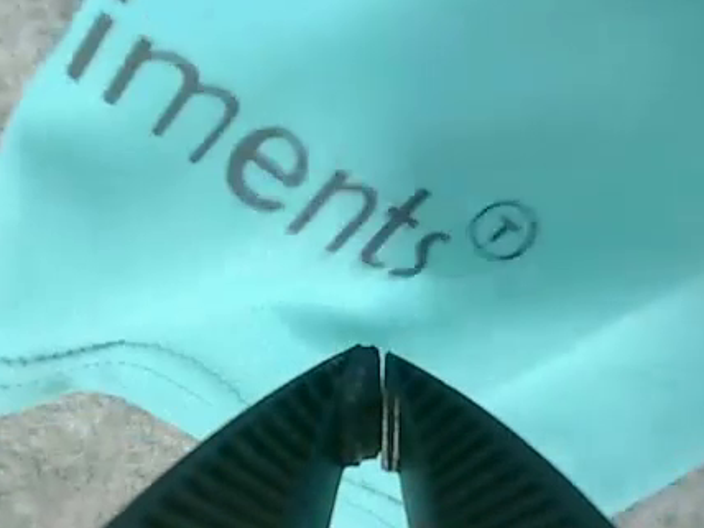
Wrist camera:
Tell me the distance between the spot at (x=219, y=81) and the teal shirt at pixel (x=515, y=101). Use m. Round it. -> 0.05 m
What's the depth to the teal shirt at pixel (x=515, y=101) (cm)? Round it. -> 13 cm
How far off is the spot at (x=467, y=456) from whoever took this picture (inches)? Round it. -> 4 in
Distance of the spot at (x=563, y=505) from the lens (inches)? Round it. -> 4 in
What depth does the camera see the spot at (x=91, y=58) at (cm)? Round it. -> 14 cm
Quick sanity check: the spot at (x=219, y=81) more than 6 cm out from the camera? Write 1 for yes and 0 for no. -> 1
